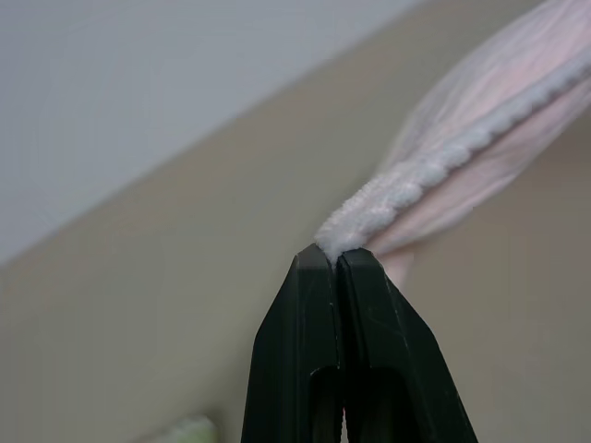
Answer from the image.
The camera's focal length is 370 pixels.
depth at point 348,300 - 3 inches.
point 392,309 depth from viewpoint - 3 inches.
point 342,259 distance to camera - 3 inches.
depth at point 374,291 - 3 inches.
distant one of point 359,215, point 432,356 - Point 359,215.
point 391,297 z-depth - 3 inches.
